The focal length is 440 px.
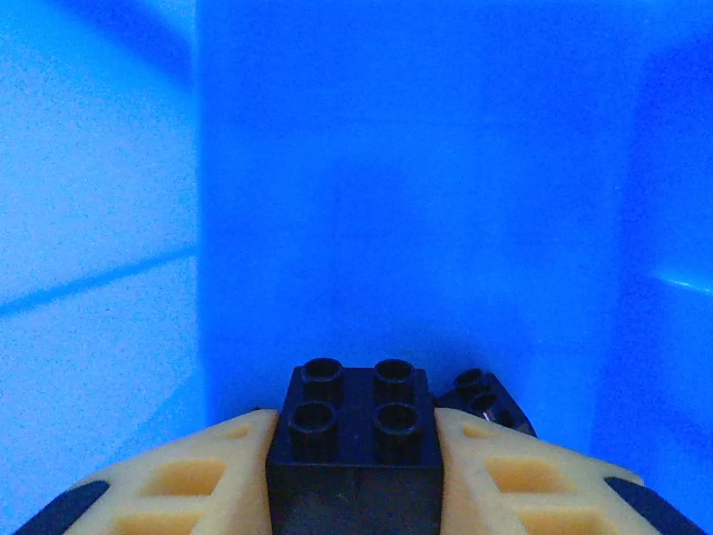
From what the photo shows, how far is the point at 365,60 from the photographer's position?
120 mm

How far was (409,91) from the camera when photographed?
12.2 cm

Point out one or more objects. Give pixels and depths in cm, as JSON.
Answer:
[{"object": "black brick", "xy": [357, 418], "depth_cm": 8.5}]

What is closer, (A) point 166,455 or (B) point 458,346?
(A) point 166,455

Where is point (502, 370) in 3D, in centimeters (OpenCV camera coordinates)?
(4.8, 3.2, 13.6)

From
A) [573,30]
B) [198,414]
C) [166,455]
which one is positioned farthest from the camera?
[198,414]

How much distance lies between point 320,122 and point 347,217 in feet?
0.093

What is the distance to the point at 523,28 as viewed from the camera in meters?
0.117

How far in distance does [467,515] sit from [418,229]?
3.28 inches

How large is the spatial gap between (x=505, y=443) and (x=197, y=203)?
0.102 metres

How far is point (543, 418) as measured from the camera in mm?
138

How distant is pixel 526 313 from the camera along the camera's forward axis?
133 mm

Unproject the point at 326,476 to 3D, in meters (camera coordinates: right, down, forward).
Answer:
(-0.004, 0.035, 0.073)

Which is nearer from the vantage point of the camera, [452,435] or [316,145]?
[452,435]

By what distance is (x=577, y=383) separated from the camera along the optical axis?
135 millimetres

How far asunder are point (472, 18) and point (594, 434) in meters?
0.129

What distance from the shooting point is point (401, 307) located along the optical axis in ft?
0.439

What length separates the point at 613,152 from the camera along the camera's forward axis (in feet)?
0.405
